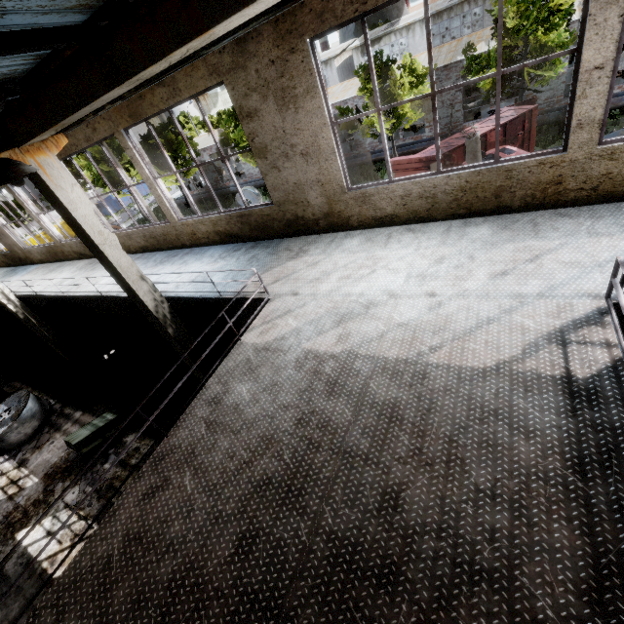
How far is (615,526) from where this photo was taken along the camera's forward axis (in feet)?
7.39

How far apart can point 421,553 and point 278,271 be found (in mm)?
5572

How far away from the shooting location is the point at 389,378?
3850 millimetres

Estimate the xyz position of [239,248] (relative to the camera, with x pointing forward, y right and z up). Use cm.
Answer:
(888, -207, 182)

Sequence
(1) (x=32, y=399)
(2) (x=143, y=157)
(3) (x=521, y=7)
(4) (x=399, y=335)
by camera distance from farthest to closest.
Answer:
(3) (x=521, y=7) > (1) (x=32, y=399) > (2) (x=143, y=157) > (4) (x=399, y=335)

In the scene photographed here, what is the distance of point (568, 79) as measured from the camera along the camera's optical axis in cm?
2628

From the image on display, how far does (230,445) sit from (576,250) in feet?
18.0

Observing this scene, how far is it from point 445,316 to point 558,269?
5.55ft

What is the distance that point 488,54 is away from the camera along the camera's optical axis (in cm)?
1596

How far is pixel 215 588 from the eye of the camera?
9.04 ft

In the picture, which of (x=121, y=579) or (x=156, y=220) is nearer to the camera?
(x=121, y=579)

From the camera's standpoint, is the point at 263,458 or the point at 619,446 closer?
the point at 619,446

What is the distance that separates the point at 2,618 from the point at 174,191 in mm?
51675

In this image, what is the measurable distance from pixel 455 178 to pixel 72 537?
41.0 feet

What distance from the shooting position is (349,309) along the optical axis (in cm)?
514

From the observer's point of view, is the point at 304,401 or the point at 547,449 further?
the point at 304,401

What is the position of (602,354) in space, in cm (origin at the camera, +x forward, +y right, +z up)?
(323, 300, -44)

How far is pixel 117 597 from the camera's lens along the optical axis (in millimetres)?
2959

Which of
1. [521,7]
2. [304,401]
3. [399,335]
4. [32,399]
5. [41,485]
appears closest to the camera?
[304,401]

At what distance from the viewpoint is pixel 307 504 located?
9.98 feet

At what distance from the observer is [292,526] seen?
2938mm

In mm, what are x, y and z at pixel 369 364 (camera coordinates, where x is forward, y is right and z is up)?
(4129, 755, -690)

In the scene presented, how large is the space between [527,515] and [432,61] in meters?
5.97
